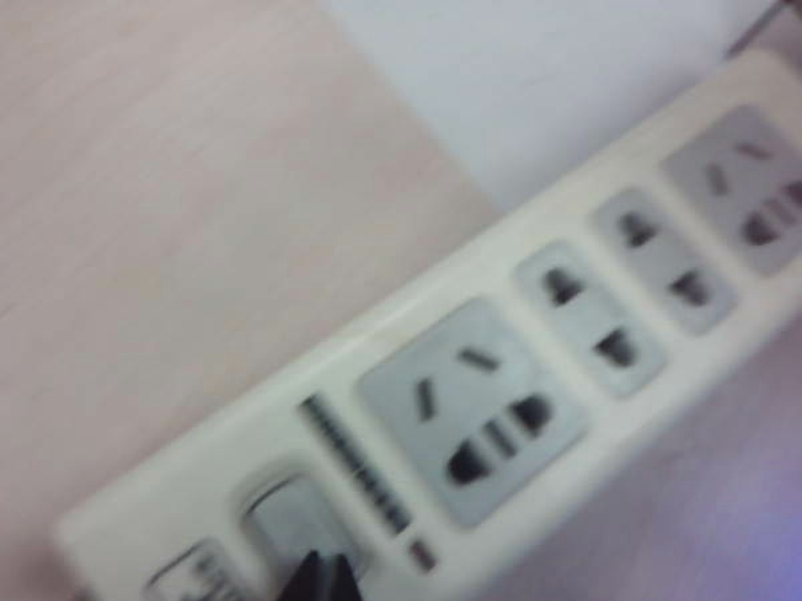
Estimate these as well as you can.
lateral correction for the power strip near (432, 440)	right
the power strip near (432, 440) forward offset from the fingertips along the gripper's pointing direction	2 cm
